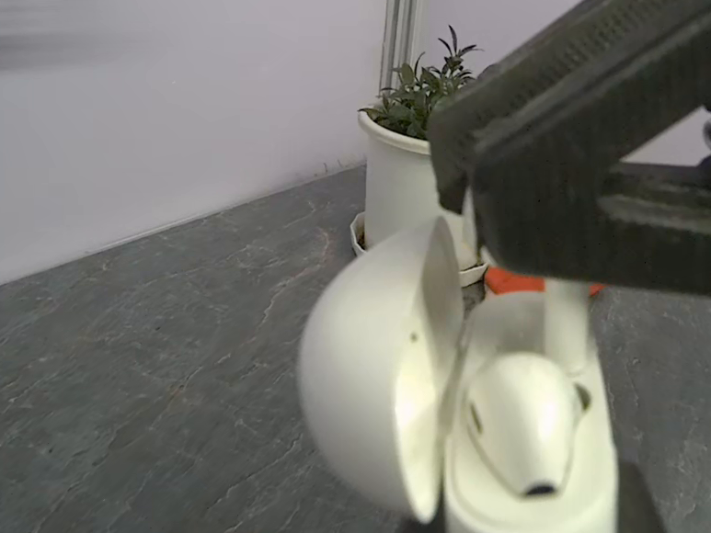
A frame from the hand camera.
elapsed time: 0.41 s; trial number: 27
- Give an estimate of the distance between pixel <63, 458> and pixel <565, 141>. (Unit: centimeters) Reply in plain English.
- Measured in 3D, the distance from pixel <63, 458> to pixel <565, 141> is 45.6 cm.
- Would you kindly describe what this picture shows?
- A dark gripper reaches over a glossy white object with a rounded, open shell on a grey veined surface, with a potted plant by a pale wall behind it.
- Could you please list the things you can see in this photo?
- Potted plant, glossy white object, dark gripper, orange-red item, grey surface
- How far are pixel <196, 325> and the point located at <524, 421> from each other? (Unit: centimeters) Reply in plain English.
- The straight-line distance between pixel <196, 325> and the point located at <524, 421> is 52.7 cm.
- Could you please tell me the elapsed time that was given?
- The elapsed time given is 0.41 s.
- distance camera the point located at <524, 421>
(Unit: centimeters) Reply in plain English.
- The range from the camera to the point located at <524, 421> is 7.1 cm.
